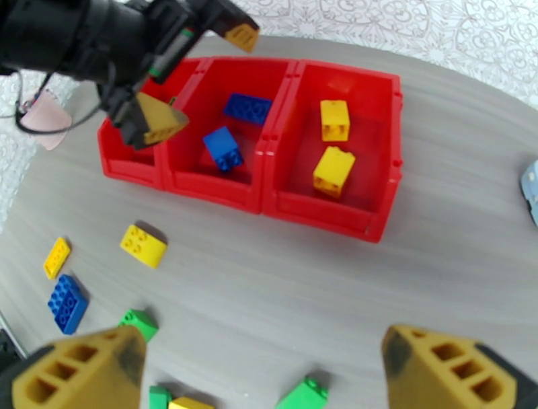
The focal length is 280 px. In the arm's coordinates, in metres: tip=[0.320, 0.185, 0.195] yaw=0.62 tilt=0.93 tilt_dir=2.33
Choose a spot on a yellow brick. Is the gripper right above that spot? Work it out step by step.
Yellow brick: at (331, 172)
Spot straight below the gripper: (306, 335)
Error right in the picture: about 0.036 m
Error up in the picture: about 0.156 m
Picture right, in the arm's axes = (cos(yaw), sin(yaw)) = (cos(0.62), sin(0.62)) = (0.814, 0.581)
Picture up, in the arm's axes = (-sin(yaw), cos(yaw)) = (-0.581, 0.814)
Move = error right * picture right + error up * picture up = 0.036 * (0.814, 0.581) + 0.156 * (-0.581, 0.814) = (-0.061, 0.148) m
Goal = tip + move = (0.320, 0.185) + (-0.061, 0.148) = (0.259, 0.333) m
Length of the move = sqrt((-0.061)^2 + 0.148^2) = 0.160 m
Lined up (within 0.02 m)? 0.160 >= 0.02, so no
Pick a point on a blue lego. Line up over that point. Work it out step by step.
Blue lego: at (247, 108)
Spot straight below the gripper: (306, 335)
Error right in the picture: about -0.056 m
Error up in the picture: about 0.270 m
Picture right, in the arm's axes = (cos(yaw), sin(yaw)) = (cos(0.62), sin(0.62)) = (0.814, 0.581)
Picture up, in the arm's axes = (-sin(yaw), cos(yaw)) = (-0.581, 0.814)
Move = error right * picture right + error up * picture up = -0.056 * (0.814, 0.581) + 0.270 * (-0.581, 0.814) = (-0.202, 0.187) m
Goal = tip + move = (0.320, 0.185) + (-0.202, 0.187) = (0.118, 0.372) m
Length of the move = sqrt((-0.202)^2 + 0.187^2) = 0.275 m
Already lined up (within 0.02 m)? 0.275 >= 0.02, so no
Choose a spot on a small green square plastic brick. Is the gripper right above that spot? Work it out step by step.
Small green square plastic brick: at (135, 317)
Spot straight below the gripper: (306, 335)
Error right in the picture: about -0.178 m
Error up in the picture: about 0.011 m
Picture right, in the arm's axes = (cos(yaw), sin(yaw)) = (cos(0.62), sin(0.62)) = (0.814, 0.581)
Picture up, in the arm's axes = (-sin(yaw), cos(yaw)) = (-0.581, 0.814)
Move = error right * picture right + error up * picture up = -0.178 * (0.814, 0.581) + 0.011 * (-0.581, 0.814) = (-0.151, -0.094) m
Goal = tip + move = (0.320, 0.185) + (-0.151, -0.094) = (0.169, 0.091) m
Length of the move = sqrt((-0.151)^2 + (-0.094)^2) = 0.178 m
Lined up (within 0.02 m)? 0.178 >= 0.02, so no
